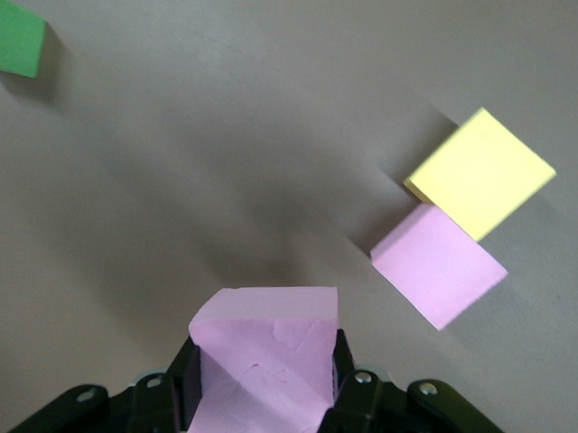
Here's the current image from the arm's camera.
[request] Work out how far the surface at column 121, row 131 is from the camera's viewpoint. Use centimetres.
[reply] About 34.5 centimetres.
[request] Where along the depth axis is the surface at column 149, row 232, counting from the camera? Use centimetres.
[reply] About 34.3 centimetres.
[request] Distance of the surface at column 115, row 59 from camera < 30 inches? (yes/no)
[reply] Yes.
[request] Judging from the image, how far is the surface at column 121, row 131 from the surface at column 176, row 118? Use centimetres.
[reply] About 6.1 centimetres.
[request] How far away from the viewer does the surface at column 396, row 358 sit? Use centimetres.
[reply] About 29.8 centimetres.
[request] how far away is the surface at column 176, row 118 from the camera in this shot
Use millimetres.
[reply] About 331 millimetres.
